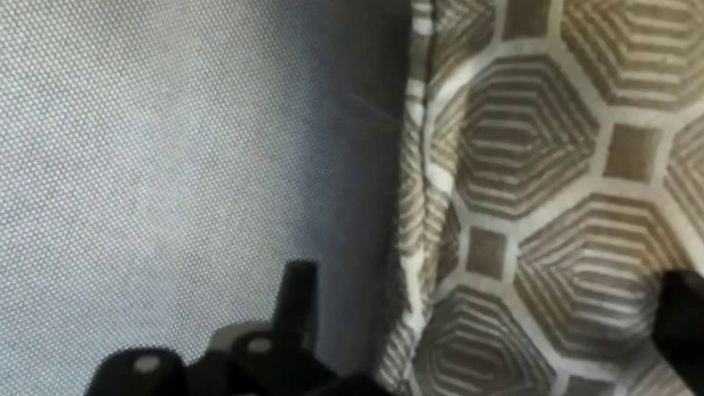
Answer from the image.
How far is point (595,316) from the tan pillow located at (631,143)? approx. 4.3 cm
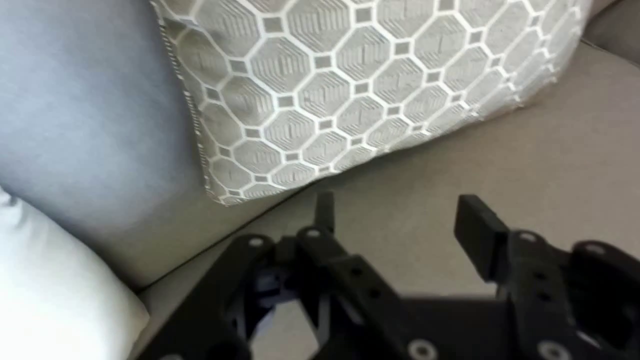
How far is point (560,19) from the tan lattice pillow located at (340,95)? approx. 26.3 cm
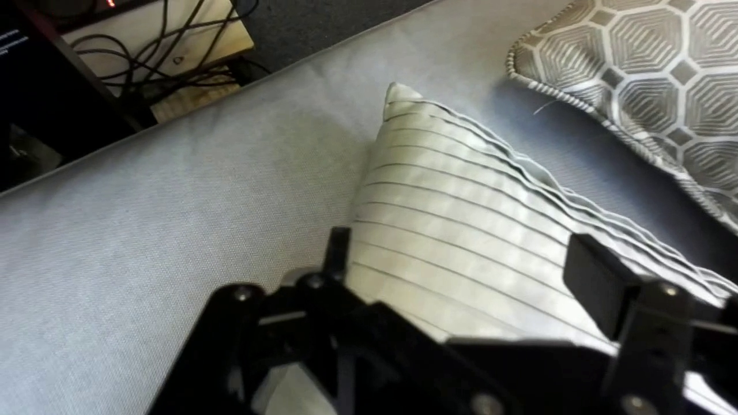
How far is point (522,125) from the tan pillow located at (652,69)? approx. 10.4 cm
